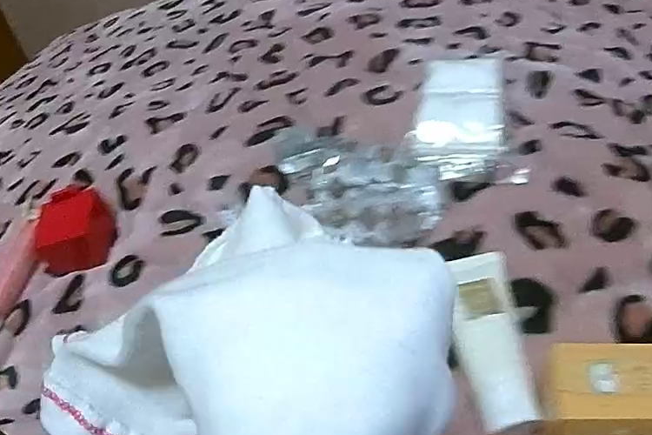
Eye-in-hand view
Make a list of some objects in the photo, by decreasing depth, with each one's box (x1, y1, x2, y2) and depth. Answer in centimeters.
- red box: [35, 186, 116, 274], 36.1 cm
- clear plastic packaging: [408, 57, 509, 181], 33.1 cm
- clear plastic packaging: [275, 126, 340, 178], 32.0 cm
- clear plastic packaging: [303, 142, 444, 245], 29.7 cm

